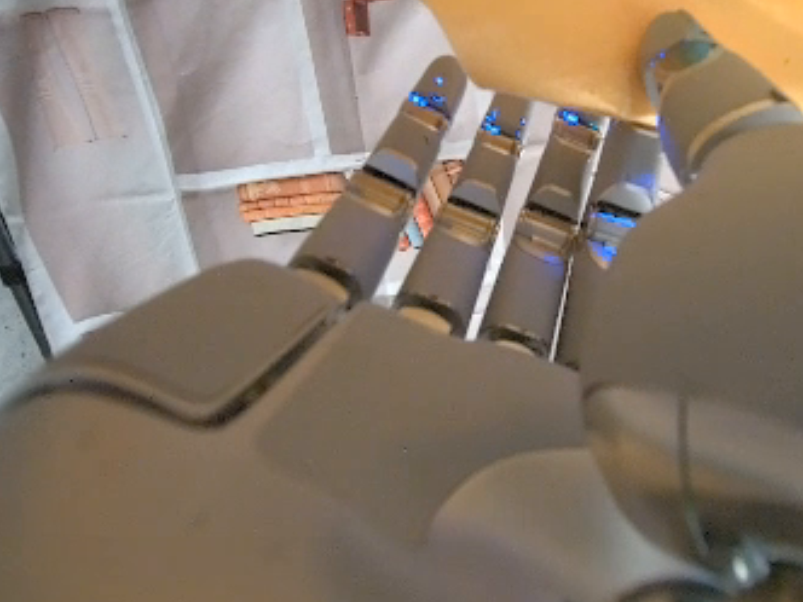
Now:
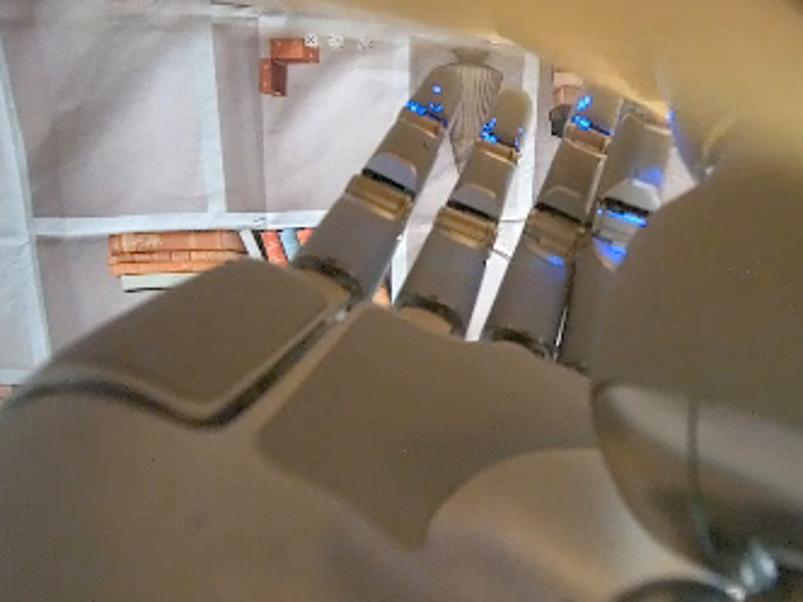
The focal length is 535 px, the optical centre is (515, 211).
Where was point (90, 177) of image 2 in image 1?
[215, 134]
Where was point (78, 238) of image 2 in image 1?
[212, 190]
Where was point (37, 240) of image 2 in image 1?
[181, 195]
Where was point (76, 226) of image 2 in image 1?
[209, 179]
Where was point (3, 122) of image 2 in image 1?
[141, 91]
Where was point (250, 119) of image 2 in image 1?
[341, 63]
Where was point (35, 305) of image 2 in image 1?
[187, 252]
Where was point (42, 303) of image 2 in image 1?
[193, 250]
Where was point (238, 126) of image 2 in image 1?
[331, 71]
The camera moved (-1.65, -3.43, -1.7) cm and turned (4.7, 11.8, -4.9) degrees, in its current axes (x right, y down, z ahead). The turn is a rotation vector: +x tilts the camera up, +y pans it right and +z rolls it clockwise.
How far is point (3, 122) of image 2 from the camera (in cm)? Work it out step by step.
Same point in image 1: (141, 91)
Lens distortion: small, but non-square pixels can throw off triangulation
Depth by eye: about 50.2 cm
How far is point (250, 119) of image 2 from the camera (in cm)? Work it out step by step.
Same point in image 1: (341, 63)
Lens distortion: small, but non-square pixels can throw off triangulation
Depth by eye: about 55.0 cm
